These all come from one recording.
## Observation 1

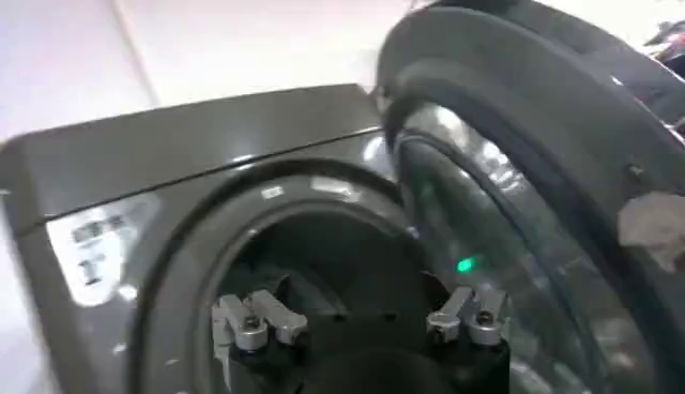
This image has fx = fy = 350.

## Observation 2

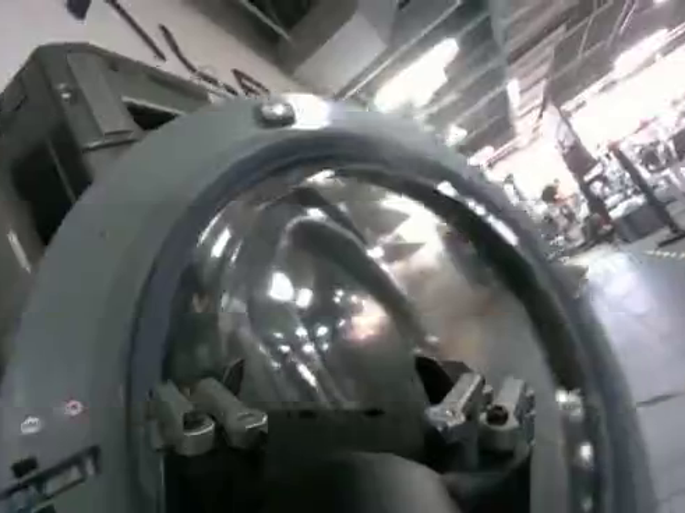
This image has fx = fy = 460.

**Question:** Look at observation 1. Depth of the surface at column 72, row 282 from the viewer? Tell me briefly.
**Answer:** Around 412 millimeters.

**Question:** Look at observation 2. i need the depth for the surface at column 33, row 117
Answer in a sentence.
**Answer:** The depth is 434 millimeters.

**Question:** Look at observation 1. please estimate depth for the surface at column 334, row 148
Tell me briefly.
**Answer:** 670 millimeters or so.

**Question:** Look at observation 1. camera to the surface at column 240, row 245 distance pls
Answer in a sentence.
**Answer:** The surface at column 240, row 245 sits about 502 millimeters away.

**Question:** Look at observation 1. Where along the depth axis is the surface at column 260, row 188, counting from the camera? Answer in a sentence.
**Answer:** Its depth is about 559 millimeters.

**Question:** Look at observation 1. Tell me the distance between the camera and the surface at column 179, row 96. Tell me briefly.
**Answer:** Around 1581 millimeters.

